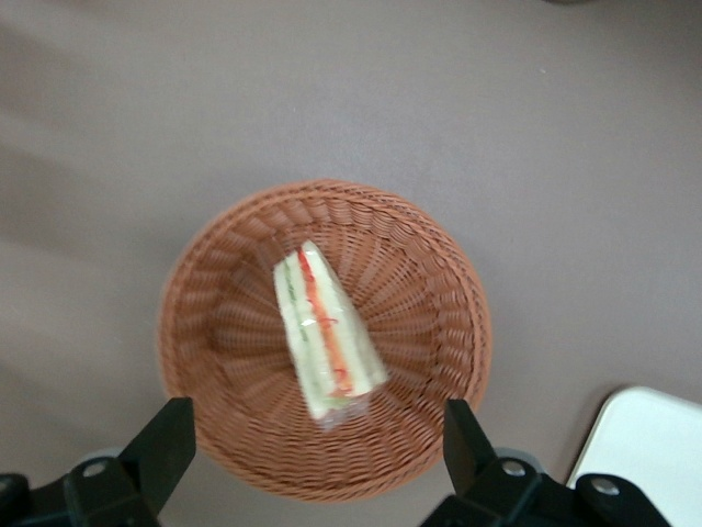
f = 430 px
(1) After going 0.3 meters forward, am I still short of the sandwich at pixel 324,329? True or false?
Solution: False.
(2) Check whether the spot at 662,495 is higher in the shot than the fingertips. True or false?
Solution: False.
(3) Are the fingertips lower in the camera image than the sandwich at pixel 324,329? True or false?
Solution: True.
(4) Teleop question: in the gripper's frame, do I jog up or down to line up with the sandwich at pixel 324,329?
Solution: Down.
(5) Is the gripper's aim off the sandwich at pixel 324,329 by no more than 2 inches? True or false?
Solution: True.
